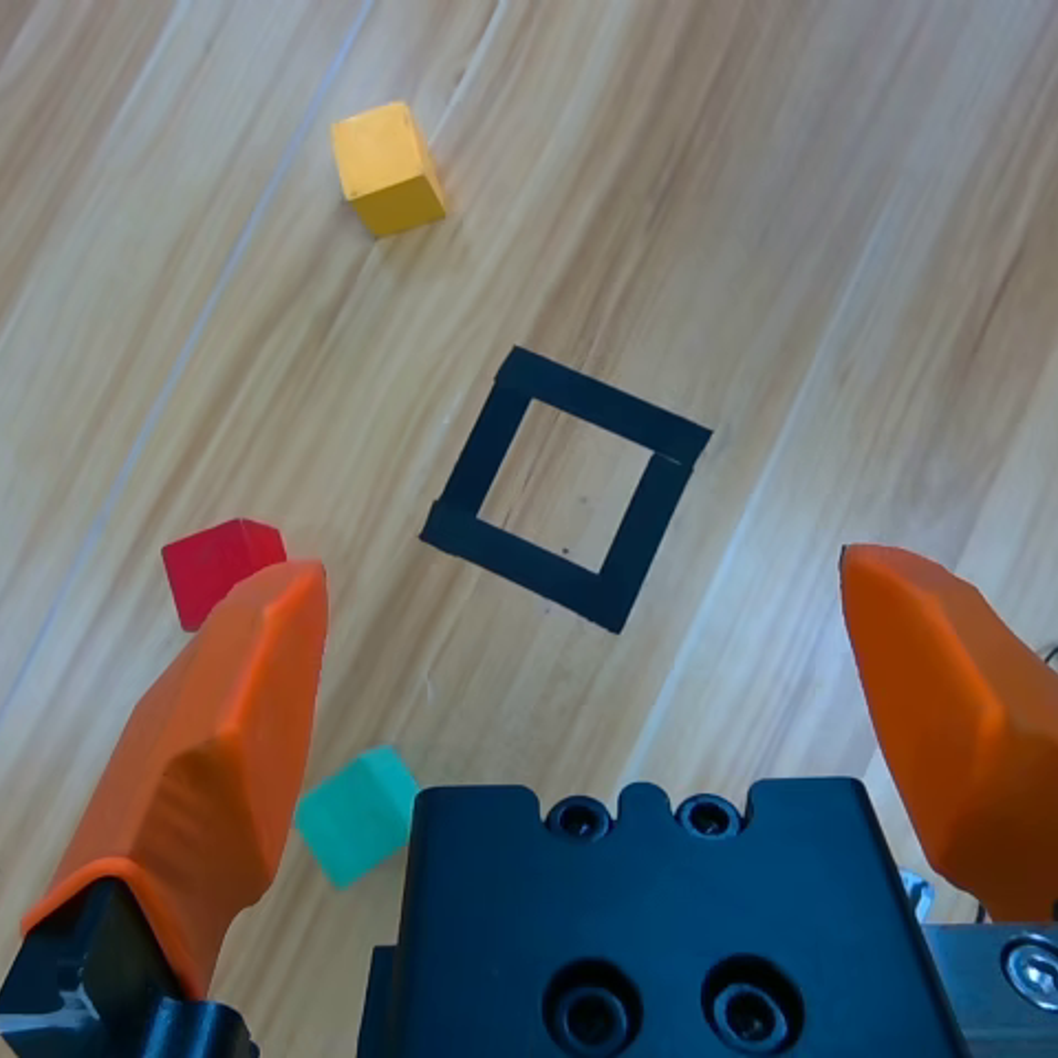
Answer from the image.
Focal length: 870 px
> If the red cube located at x=228, y=552 is dragged toward the black tape square located at x=605, y=594, which side of the red cube located at x=228, y=552 trails, right or left?
left
> Tapping the teal-green cube located at x=353, y=816 on its right edge sends it which way, away from the centre or toward the centre of the image?
away from the centre
> Tallying items from right to left across the image, does the teal-green cube located at x=353, y=816 get tallied before the black tape square located at x=605, y=594?
no
> At the same range, which of the black tape square located at x=605, y=594 or the teal-green cube located at x=353, y=816 would return fewer points to a depth camera?
the teal-green cube
> If you scatter-plot the objects' pixel coordinates on matplotlib's default y-up axes without inverting them, which of the red cube located at x=228, y=552 or the teal-green cube located at x=353, y=816 is plotted lower?
the red cube
> In pixel coordinates with the origin at the top-left and y increasing downward, which has the smaller y value: the teal-green cube located at x=353, y=816 or the red cube located at x=228, y=552?
the red cube
